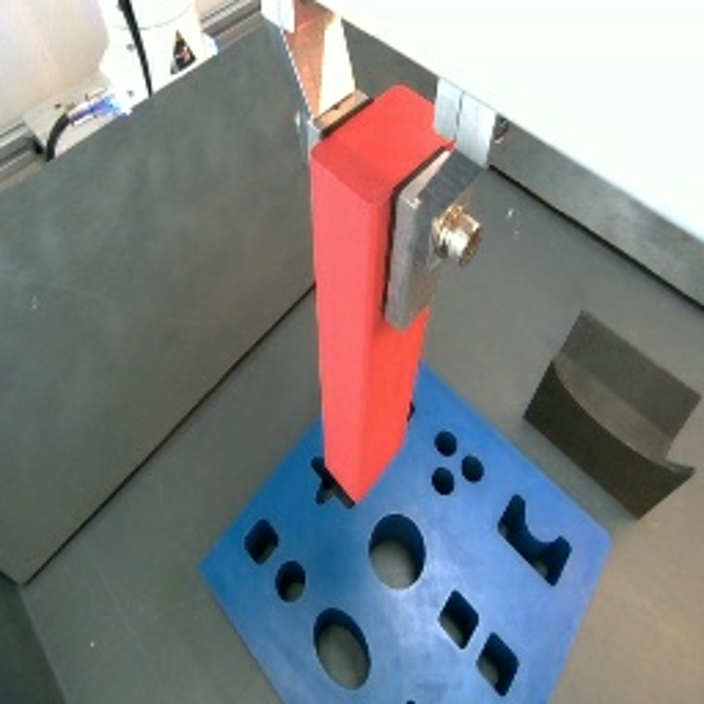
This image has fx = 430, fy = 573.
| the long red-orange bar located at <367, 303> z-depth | 5.5in |
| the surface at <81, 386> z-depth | 14.8in |
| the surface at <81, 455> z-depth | 14.9in |
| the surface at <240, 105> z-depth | 17.7in |
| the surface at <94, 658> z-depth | 13.5in |
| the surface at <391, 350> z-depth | 6.6in |
